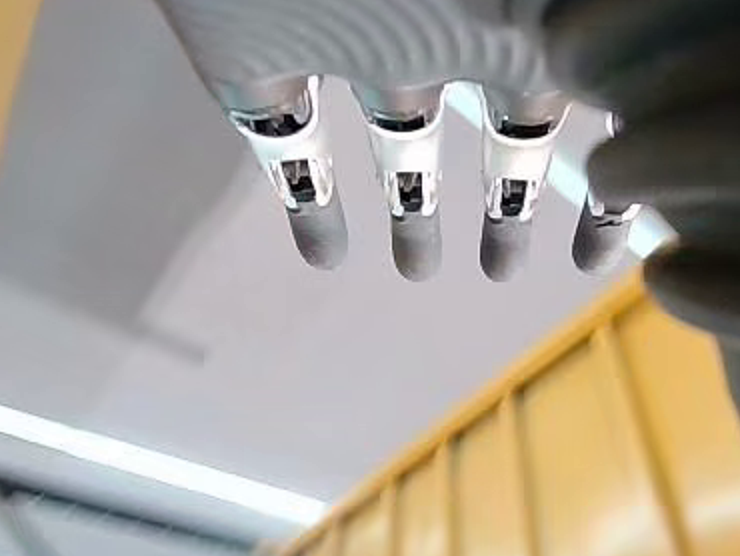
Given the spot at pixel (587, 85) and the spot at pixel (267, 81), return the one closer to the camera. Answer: spot at pixel (587, 85)
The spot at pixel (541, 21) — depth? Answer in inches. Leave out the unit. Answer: 3.3
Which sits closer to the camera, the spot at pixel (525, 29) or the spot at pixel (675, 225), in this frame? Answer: spot at pixel (675, 225)
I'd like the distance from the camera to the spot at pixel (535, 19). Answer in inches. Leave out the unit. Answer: 3.3
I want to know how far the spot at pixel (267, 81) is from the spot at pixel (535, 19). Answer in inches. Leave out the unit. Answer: 2.4
